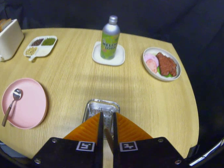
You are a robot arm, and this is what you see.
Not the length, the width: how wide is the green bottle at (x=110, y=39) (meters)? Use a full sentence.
A grasp on the green bottle at (x=110, y=39) requires a jaw opening of about 0.059 metres.
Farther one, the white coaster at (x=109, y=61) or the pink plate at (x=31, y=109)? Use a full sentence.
When the white coaster at (x=109, y=61) and the pink plate at (x=31, y=109) are compared by camera distance, the farther is the white coaster.
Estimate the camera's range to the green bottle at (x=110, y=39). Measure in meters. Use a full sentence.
From where the picture was taken, the green bottle at (x=110, y=39) is about 0.342 metres away.
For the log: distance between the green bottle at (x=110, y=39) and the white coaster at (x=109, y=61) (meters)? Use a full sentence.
The direct distance between the green bottle at (x=110, y=39) and the white coaster at (x=109, y=61) works out to 0.117 metres.
